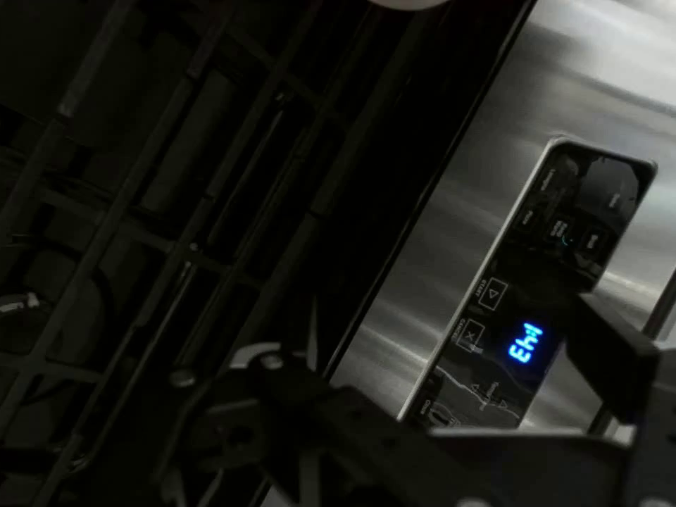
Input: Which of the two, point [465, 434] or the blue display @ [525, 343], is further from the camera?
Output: The blue display @ [525, 343].
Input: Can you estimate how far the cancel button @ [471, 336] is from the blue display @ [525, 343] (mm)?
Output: Roughly 35 mm in a straight line.
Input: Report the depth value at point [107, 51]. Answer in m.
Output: Maybe 0.289 m.
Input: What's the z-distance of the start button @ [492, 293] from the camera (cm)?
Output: The start button @ [492, 293] sits about 33.7 cm away.
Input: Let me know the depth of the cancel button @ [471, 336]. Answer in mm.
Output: That's 337 mm.
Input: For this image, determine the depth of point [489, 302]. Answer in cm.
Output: Somewhere near 33.7 cm.
